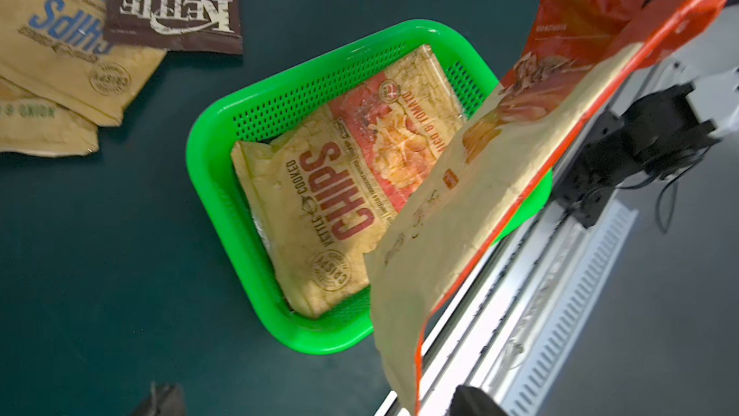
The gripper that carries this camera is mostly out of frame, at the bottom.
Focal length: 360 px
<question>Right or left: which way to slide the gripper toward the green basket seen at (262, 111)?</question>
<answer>left</answer>
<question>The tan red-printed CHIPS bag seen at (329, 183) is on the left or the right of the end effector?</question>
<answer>right</answer>
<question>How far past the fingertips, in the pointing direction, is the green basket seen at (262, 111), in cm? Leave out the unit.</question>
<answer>33.5</answer>
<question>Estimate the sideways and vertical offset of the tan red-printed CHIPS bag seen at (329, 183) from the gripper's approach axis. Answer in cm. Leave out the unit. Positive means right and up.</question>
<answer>1.2, -7.4</answer>
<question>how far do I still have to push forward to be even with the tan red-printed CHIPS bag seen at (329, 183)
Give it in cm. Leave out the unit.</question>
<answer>31.5</answer>
